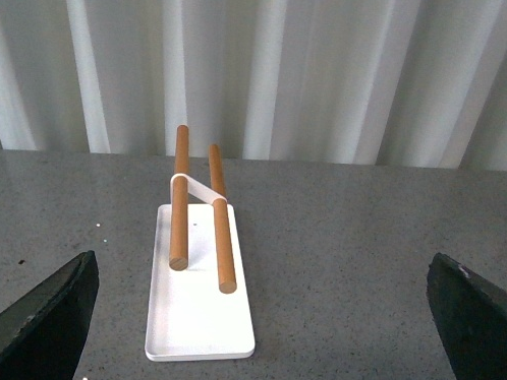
| end effector line-up move for the white tray @ x=200, y=331 | 1.2 in to the left / 10.3 in down. |
| the white tray @ x=200, y=331 approach depth from the fingertips | 7.9 in. |
